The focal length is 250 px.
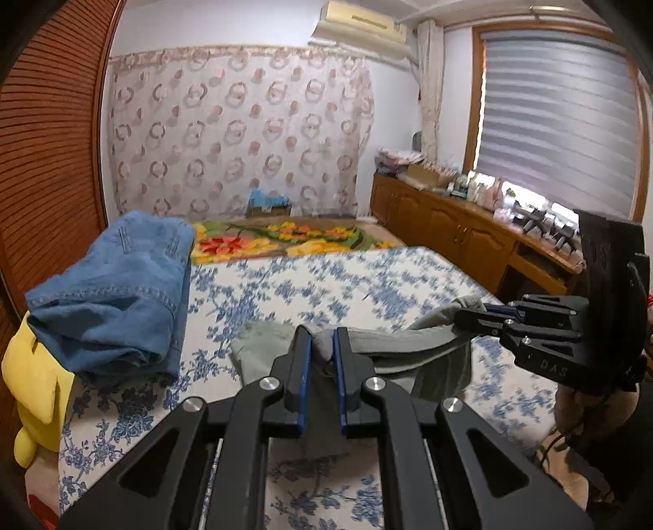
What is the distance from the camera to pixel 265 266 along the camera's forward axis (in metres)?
0.437

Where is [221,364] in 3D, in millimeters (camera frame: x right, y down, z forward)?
(-113, 103, 244)

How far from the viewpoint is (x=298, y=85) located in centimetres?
164.1

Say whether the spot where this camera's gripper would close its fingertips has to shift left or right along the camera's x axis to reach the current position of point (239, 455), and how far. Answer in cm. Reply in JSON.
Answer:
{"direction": "left", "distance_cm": 2.0}

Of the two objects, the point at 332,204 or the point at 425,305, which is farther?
the point at 332,204

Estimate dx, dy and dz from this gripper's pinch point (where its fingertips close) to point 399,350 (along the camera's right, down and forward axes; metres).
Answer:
(0.049, 0.018, 0.022)

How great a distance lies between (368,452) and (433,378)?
0.288ft

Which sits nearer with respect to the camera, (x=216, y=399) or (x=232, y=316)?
(x=216, y=399)

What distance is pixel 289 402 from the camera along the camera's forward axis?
7.3cm

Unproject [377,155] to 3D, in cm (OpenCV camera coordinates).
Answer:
(50.6, -108.9, 216.7)

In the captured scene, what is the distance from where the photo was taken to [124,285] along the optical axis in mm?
183

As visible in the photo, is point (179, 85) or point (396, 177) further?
point (396, 177)

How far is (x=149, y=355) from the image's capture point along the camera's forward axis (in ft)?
0.560

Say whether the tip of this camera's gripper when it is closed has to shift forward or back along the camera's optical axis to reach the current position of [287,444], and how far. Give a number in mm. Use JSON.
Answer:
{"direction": "forward", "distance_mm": 32}

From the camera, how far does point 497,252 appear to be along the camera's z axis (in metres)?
1.185

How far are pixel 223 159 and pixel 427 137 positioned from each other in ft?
5.773

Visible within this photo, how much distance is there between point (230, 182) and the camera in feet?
6.151

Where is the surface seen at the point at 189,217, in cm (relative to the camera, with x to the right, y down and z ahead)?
(-113.6, -44.7, 187.2)

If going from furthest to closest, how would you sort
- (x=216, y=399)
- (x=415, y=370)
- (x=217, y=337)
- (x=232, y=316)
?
1. (x=232, y=316)
2. (x=217, y=337)
3. (x=216, y=399)
4. (x=415, y=370)

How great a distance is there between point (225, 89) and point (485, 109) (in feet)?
6.831

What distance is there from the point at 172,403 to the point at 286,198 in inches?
79.69

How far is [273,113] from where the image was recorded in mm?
1714

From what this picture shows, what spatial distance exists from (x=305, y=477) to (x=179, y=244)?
0.968 feet

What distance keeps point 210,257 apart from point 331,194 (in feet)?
4.751

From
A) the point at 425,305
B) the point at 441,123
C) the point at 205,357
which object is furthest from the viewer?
the point at 441,123

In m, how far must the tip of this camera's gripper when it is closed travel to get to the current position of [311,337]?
0.016

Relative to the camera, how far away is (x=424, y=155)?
1.943 meters
